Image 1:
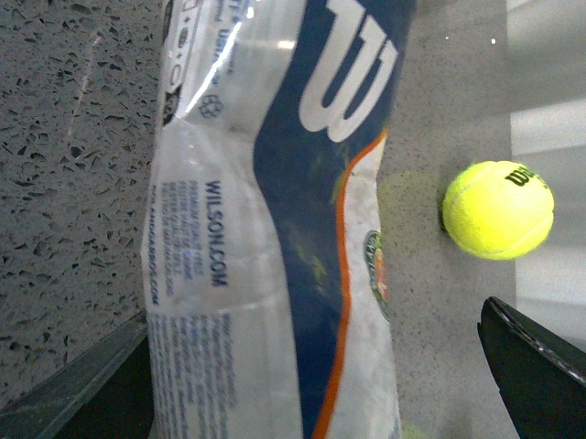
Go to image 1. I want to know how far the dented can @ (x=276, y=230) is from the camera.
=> Around 72 millimetres.
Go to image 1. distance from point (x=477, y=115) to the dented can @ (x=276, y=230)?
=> Estimated: 321 millimetres.
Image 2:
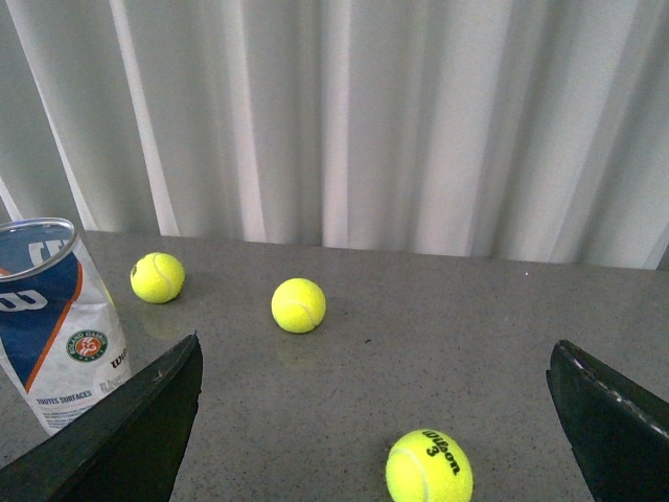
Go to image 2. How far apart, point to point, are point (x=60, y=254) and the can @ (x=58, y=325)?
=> About 58 millimetres apart.
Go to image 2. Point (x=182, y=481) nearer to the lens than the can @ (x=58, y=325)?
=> nope
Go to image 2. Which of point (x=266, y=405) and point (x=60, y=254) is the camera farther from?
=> Farther: point (x=266, y=405)
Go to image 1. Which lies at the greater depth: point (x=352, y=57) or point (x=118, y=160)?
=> point (x=118, y=160)
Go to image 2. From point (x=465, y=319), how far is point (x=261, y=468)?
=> Around 320 millimetres, point to point.
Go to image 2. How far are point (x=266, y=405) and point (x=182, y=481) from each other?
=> Just about 103 millimetres.
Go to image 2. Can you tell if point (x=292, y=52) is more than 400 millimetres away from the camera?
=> yep
